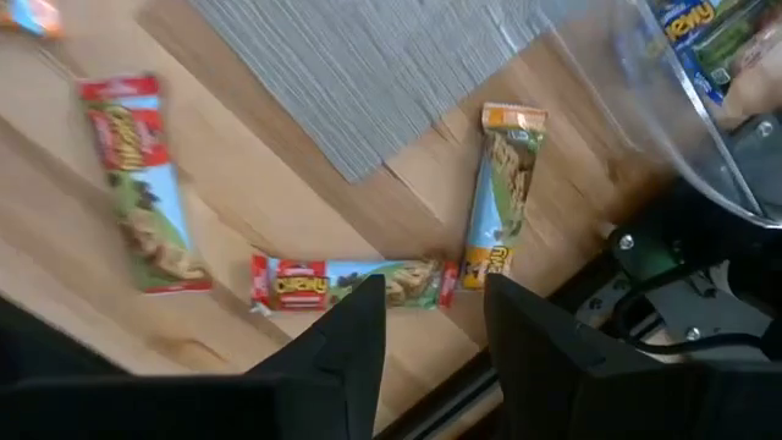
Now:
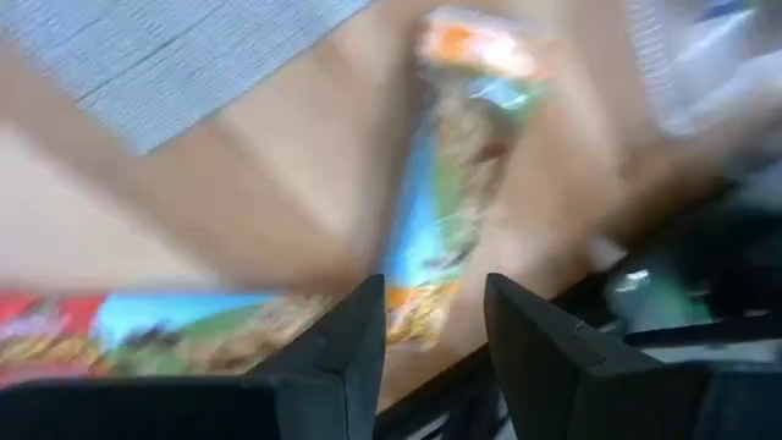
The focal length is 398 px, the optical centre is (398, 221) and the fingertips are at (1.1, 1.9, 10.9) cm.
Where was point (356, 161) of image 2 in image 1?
[451, 179]
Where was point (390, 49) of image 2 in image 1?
[468, 121]
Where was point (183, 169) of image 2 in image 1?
[370, 189]
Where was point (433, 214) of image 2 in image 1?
[494, 205]
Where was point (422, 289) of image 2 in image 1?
[495, 249]
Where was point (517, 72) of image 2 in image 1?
[529, 127]
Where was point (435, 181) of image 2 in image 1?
[494, 186]
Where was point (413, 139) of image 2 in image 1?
[481, 165]
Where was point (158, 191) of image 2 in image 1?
[358, 201]
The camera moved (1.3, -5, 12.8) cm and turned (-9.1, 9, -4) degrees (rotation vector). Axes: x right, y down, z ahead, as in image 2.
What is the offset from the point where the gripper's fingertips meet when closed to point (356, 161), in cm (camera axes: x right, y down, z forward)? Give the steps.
In image 1: (451, 179)
Lens distortion: small
With the camera's turn undone = (451, 179) rotated by (9.1, -9, 4) degrees = (394, 116)
Parallax in y = 116 - 161 = -45 px
Pixels from centre = 116 - 221 = -105 px
Depth = (focal length × move down - pixels from centre × move ahead) / parallax = (398 × (-5) - (-105) × 12.8) / (-45) = (-1990 - (-1344)) / (-45) = -646 / (-45) = 14.4 cm
Right of the camera = (x - centre x) × depth / focal length = (356 - 398) × 14.4 / 398 = -1.5 cm
Down from the camera = (y - centre y) × depth / focal length = (161 - 221) × 14.4 / 398 = -2.2 cm
From the fingertips = (right, down, depth) - fingertips = (-1.5, -2.2, 14.4) - (1.1, 1.9, 10.9) = (-2.6, -4.1, 3.5) cm
Would closing now pinch that exact spot? no
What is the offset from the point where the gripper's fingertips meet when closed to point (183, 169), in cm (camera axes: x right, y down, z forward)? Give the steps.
In image 1: (370, 189)
Lens distortion: small
With the camera's turn undone = (370, 189) rotated by (9.1, -9, 4) degrees = (309, 118)
Parallax in x = 309 - 183 = 126 px
Pixels from centre = 309 - 398 = -89 px
Depth = (focal length × move right - pixels from centre × move ahead) / parallax = (398 × 1.3 - (-89) × 12.8) / 126 = (517.4 - (-1139.2)) / 126 = 1656.6 / 126 = 13.1 cm
Right of the camera = (x - centre x) × depth / focal length = (183 - 398) × 13.1 / 398 = -7.1 cm
Down from the camera = (y - centre y) × depth / focal length = (169 - 221) × 13.1 / 398 = -1.7 cm
From the fingertips = (right, down, depth) - fingertips = (-7.1, -1.7, 13.1) - (1.1, 1.9, 10.9) = (-8.2, -3.6, 2.2) cm
Would closing now pinch that exact spot? no
